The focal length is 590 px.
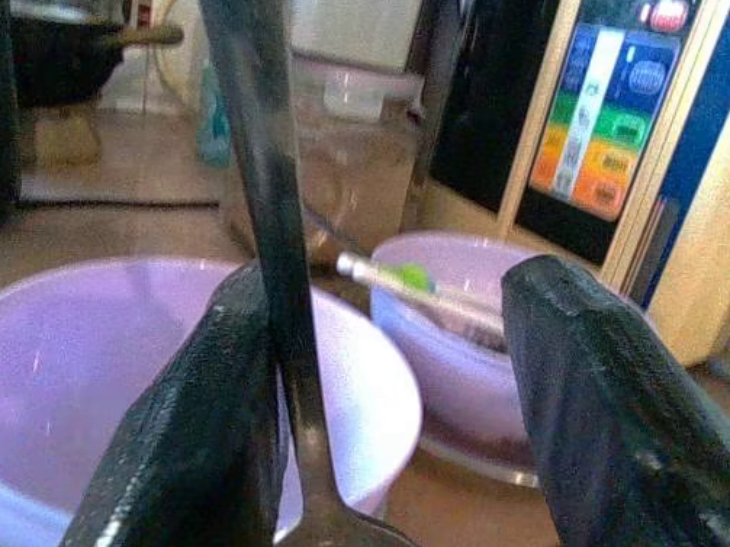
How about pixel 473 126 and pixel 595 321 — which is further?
pixel 473 126

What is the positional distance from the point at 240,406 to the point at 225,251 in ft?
1.243

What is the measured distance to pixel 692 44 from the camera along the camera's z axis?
0.974 feet

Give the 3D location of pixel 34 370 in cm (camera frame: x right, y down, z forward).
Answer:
(-11.0, 3.2, 19.3)

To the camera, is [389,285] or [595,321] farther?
[389,285]

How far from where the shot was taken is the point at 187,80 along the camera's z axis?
2.473 ft

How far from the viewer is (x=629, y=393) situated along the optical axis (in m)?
0.063

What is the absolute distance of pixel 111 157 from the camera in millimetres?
579

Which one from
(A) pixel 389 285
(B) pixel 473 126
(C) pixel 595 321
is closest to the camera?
(C) pixel 595 321

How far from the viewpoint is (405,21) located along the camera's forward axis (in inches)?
15.00

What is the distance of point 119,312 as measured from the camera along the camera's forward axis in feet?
0.750

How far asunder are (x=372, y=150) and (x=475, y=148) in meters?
0.089

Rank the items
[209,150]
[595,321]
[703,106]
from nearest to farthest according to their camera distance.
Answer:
[595,321] → [703,106] → [209,150]

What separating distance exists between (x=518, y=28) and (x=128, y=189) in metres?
0.350

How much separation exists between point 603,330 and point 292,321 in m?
0.038

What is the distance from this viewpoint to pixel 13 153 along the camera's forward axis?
1.204ft

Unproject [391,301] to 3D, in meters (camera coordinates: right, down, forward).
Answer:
(0.012, 0.012, 0.265)

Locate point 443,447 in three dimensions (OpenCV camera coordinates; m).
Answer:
(0.034, 0.074, 0.253)

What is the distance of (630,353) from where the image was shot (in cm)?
6.7

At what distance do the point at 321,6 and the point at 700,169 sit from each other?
0.235 metres

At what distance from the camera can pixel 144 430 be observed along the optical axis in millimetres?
62

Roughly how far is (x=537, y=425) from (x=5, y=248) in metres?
0.389

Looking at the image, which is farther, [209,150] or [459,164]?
[209,150]
